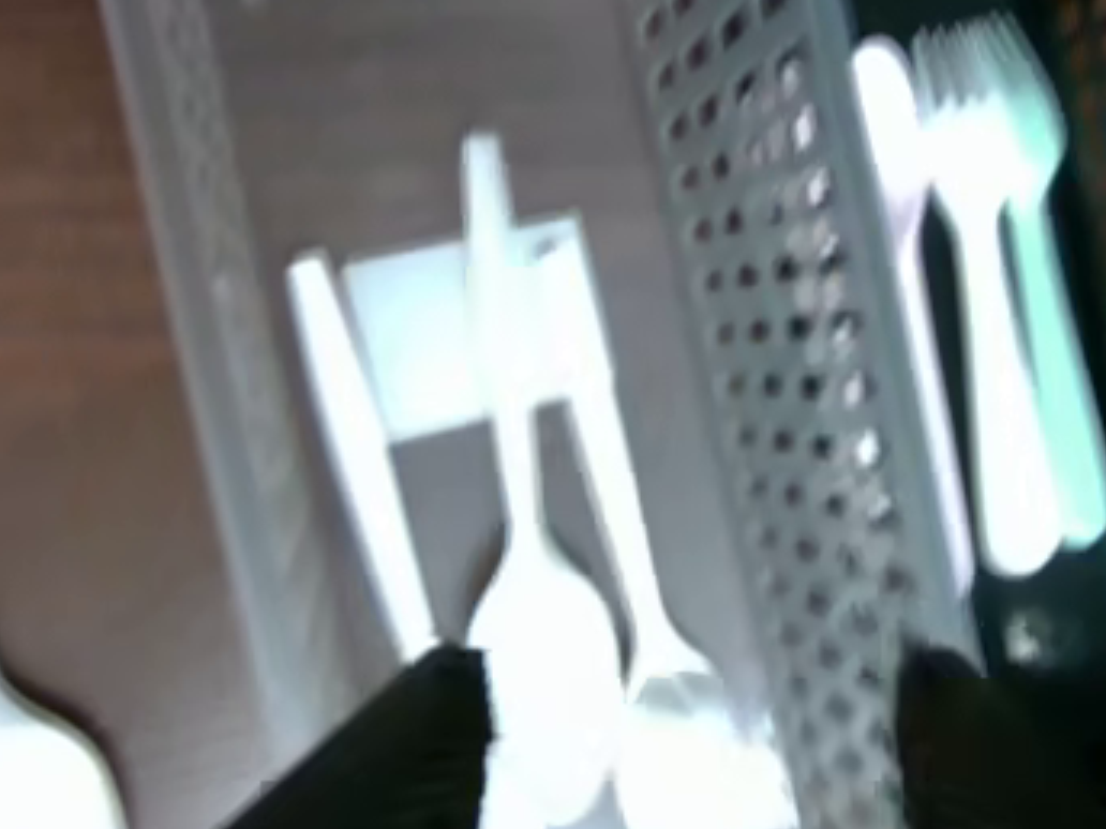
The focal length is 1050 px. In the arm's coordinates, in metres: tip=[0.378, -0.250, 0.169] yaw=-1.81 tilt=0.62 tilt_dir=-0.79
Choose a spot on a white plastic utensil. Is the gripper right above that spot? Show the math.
White plastic utensil: at (982, 171)
Where the gripper would land: (425, 506)
Gap right in the picture ≈ 0.147 m
Gap up in the picture ≈ 0.090 m
Picture right, in the arm's axes = (cos(yaw), sin(yaw)) = (cos(-1.81), sin(-1.81)) = (-0.237, -0.972)
Picture up, in the arm's axes = (-sin(yaw), cos(yaw)) = (0.972, -0.237)
Move = gap right × picture right + gap up × picture up = 0.147 × (-0.237, -0.972) + 0.090 × (0.972, -0.237) = (0.053, -0.164) m
Goal = tip + move = (0.378, -0.250) + (0.053, -0.164) = (0.431, -0.414) m
Length of the move = √(0.053² + (-0.164)²) = 0.172 m
Lined up (within 0.02 m)? 0.172 ≥ 0.02, so no
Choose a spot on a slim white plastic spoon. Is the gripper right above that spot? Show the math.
Slim white plastic spoon: at (397, 570)
Where the gripper would land: (425, 506)
Gap right in the picture ≈ -0.006 m
Gap up in the picture ≈ -0.016 m
Picture right, in the arm's axes = (cos(yaw), sin(yaw)) = (cos(-1.81), sin(-1.81)) = (-0.237, -0.972)
Picture up, in the arm's axes = (-sin(yaw), cos(yaw)) = (0.972, -0.237)
Move = gap right × picture right + gap up × picture up = -0.006 × (-0.237, -0.972) + (-0.016) × (0.972, -0.237) = (-0.014, 0.010) m
Goal = tip + move = (0.378, -0.250) + (-0.014, 0.010) = (0.364, -0.240) m
Length of the move = √((-0.014)² + 0.010²) = 0.017 m
Lined up (within 0.02 m)? 0.017 < 0.02, so yes
